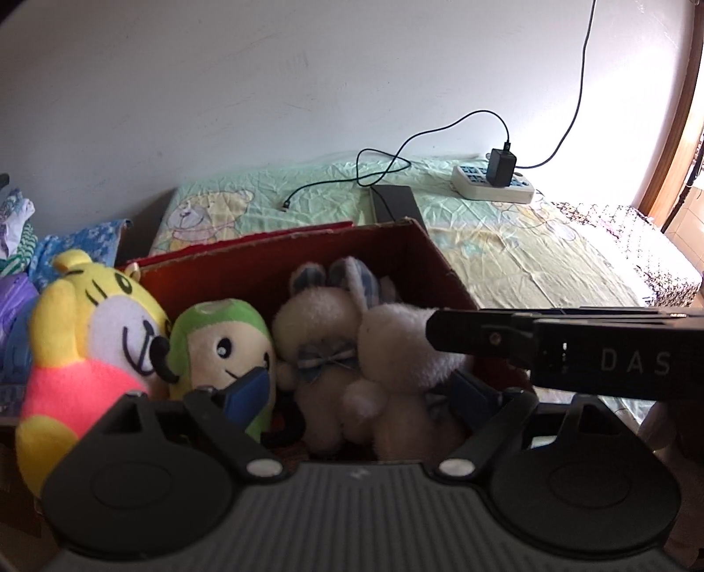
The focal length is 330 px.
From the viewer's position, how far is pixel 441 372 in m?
0.18

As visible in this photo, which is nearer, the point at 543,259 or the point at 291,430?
the point at 291,430

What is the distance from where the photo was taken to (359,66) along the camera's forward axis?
1.694ft

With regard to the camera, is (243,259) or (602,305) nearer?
(243,259)

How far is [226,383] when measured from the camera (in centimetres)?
16.9

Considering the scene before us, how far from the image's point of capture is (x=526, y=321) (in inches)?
3.83

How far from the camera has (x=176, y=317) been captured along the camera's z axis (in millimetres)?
244

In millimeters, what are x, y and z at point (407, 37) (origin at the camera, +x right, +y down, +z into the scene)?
(86, -493, 488)

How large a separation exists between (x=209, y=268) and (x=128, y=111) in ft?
1.64

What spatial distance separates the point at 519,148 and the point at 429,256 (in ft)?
2.32

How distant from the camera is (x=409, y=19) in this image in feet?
1.50

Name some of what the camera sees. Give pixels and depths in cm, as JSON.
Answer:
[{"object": "green-hooded doll", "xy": [220, 338], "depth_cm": 18.4}, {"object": "yellow tiger", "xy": [87, 335], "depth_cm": 13.1}]

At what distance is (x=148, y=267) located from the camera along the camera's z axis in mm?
210

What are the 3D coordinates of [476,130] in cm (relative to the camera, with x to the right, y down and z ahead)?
(27.0, -38.4, 67.9)

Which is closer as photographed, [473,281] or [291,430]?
[291,430]

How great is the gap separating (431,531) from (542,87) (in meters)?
0.91

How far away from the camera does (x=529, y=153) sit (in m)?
0.76

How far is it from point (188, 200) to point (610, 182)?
1.32 meters
